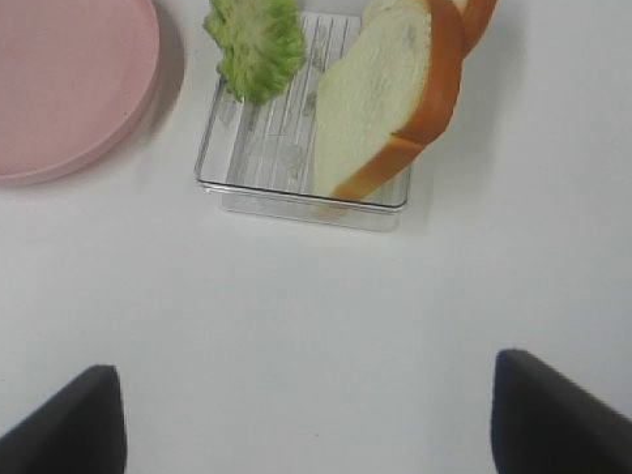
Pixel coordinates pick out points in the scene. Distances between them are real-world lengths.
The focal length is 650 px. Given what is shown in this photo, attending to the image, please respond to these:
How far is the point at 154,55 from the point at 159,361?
0.211 m

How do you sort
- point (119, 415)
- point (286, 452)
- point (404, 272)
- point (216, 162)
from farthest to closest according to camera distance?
point (216, 162)
point (404, 272)
point (286, 452)
point (119, 415)

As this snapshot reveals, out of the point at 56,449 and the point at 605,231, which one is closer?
the point at 56,449

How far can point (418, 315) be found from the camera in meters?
0.405

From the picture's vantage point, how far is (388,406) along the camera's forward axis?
38.6 centimetres

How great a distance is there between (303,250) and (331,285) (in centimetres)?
3.0

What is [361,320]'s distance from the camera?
406 millimetres

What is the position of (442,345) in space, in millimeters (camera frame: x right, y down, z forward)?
(76, 65, 397)

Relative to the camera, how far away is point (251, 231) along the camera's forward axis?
43.1 cm

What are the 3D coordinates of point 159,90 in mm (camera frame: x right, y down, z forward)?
(-115, -108, 477)

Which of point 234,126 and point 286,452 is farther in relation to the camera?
point 234,126

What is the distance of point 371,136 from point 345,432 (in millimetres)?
171

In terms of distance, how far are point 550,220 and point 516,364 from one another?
0.336 meters

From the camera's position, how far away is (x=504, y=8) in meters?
0.488

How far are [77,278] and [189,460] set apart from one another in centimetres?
13.9

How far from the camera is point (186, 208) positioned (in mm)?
440

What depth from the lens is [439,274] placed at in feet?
1.358

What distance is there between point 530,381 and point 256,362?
30.8cm

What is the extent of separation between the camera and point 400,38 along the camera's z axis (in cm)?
36.0

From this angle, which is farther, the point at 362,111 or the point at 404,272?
the point at 404,272

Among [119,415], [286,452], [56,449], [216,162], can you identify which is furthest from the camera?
[216,162]

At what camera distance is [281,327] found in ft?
1.333

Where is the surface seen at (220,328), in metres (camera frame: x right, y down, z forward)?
(-0.060, 0.057, 0.408)
